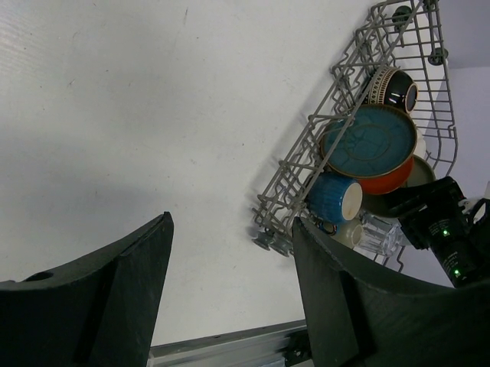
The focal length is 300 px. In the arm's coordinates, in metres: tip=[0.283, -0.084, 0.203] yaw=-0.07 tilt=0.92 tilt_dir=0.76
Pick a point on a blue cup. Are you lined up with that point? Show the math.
Blue cup: at (334, 200)
Going straight down, the gripper lands at: (106, 164)
Error right in the picture ≈ 0.303 m
Error up in the picture ≈ -0.081 m
Picture right, in the arm's axes = (cos(yaw), sin(yaw)) = (cos(-0.07), sin(-0.07)) = (0.998, -0.070)
Picture up, in the arm's axes = (-sin(yaw), cos(yaw)) = (0.070, 0.998)
Move = error right × picture right + error up × picture up = 0.303 × (0.998, -0.070) + (-0.081) × (0.070, 0.998) = (0.297, -0.102) m
New position = tip + move = (0.283, -0.084) + (0.297, -0.102) = (0.580, -0.186) m
Distance to move = √(0.297² + (-0.102)²) = 0.314 m
Lined up (within 0.02 m)? 0.314 ≥ 0.02, so no
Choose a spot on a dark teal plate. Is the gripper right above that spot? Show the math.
Dark teal plate: at (378, 143)
Going straight down, the gripper lands at: (106, 164)
Error right in the picture ≈ 0.375 m
Error up in the picture ≈ 0.004 m
Picture right, in the arm's axes = (cos(yaw), sin(yaw)) = (cos(-0.07), sin(-0.07)) = (0.998, -0.070)
Picture up, in the arm's axes = (-sin(yaw), cos(yaw)) = (0.070, 0.998)
Move = error right × picture right + error up × picture up = 0.375 × (0.998, -0.070) + 0.004 × (0.070, 0.998) = (0.375, -0.022) m
New position = tip + move = (0.283, -0.084) + (0.375, -0.022) = (0.658, -0.106) m
Distance to move = √(0.375² + (-0.022)²) = 0.376 m
Lined up (within 0.02 m)? 0.376 ≥ 0.02, so no
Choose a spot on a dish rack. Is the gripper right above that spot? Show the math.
Dish rack: at (400, 34)
Going straight down, the gripper lands at: (106, 164)
Error right in the picture ≈ 0.377 m
Error up in the picture ≈ 0.158 m
Picture right, in the arm's axes = (cos(yaw), sin(yaw)) = (cos(-0.07), sin(-0.07)) = (0.998, -0.070)
Picture up, in the arm's axes = (-sin(yaw), cos(yaw)) = (0.070, 0.998)
Move = error right × picture right + error up × picture up = 0.377 × (0.998, -0.070) + 0.158 × (0.070, 0.998) = (0.387, 0.131) m
New position = tip + move = (0.283, -0.084) + (0.387, 0.131) = (0.670, 0.047) m
Distance to move = √(0.387² + 0.131²) = 0.409 m
Lined up (within 0.02 m)? 0.409 ≥ 0.02, so no
